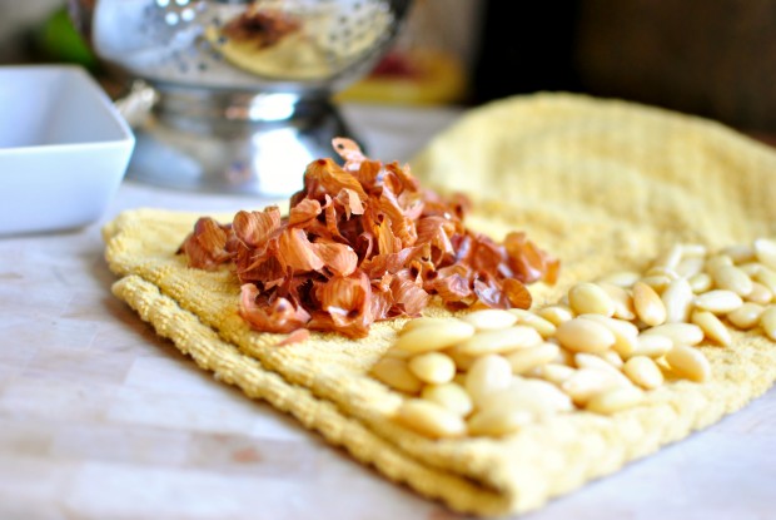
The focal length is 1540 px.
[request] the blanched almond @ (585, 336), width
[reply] 11 mm
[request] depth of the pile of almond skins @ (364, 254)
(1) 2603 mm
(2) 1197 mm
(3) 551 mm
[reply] (3)
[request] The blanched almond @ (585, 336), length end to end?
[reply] 20 mm
